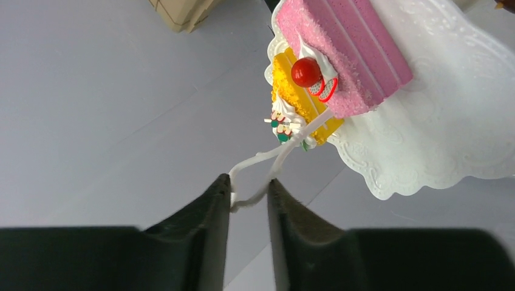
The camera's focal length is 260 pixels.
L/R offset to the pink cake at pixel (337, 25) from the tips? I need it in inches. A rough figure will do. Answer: 2 right
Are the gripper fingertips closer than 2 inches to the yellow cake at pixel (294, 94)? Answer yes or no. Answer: No
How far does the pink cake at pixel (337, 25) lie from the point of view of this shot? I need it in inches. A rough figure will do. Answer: 6
